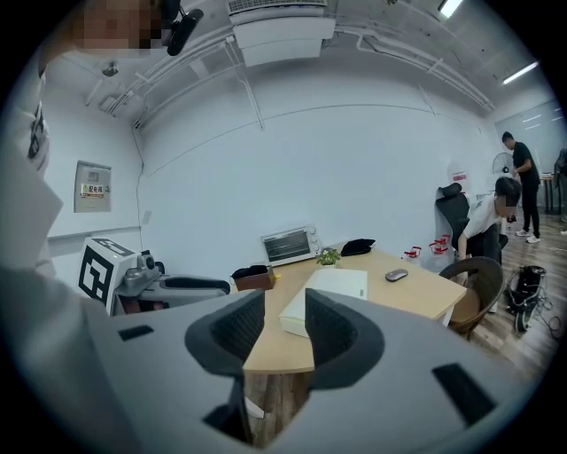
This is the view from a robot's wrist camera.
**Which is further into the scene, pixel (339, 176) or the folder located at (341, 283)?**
pixel (339, 176)

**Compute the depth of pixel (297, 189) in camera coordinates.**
117.5 cm

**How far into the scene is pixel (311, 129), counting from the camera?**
113.1 cm

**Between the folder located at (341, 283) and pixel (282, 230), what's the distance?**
57.4 cm

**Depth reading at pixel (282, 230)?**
95.3 cm

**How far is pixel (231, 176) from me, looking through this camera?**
119.8 cm

